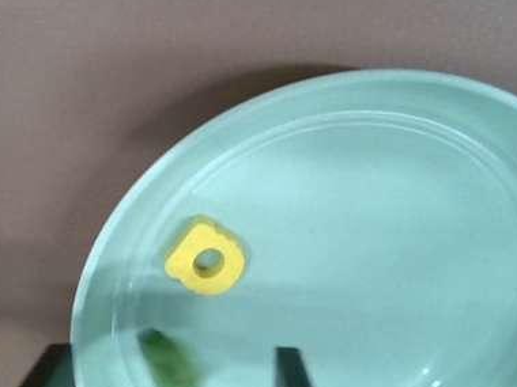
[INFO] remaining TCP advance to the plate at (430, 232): 1.3 in.
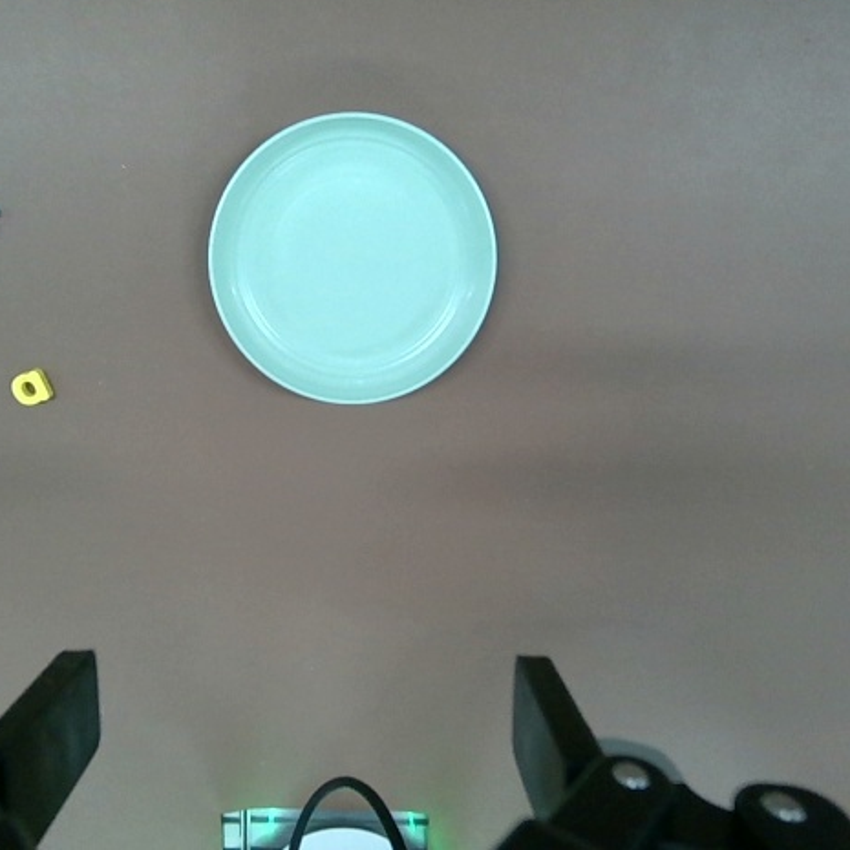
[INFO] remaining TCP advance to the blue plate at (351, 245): 14.1 in.
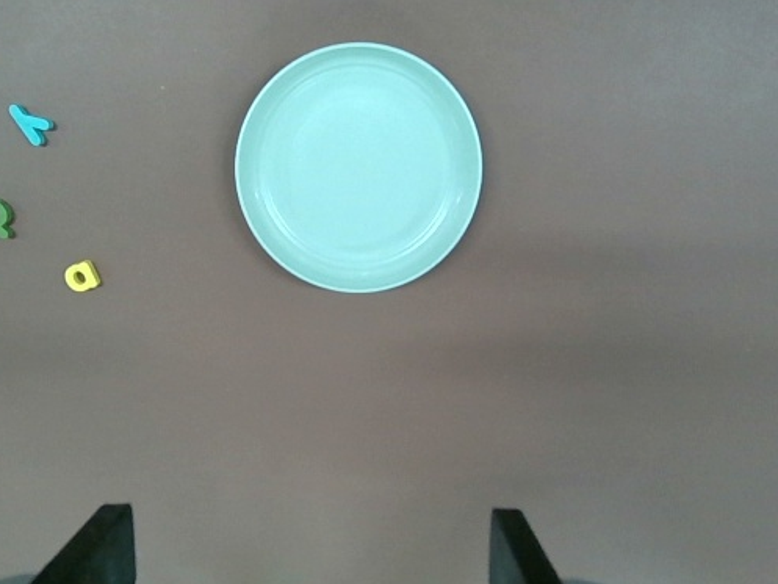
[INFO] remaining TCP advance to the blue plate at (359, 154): 14.1 in.
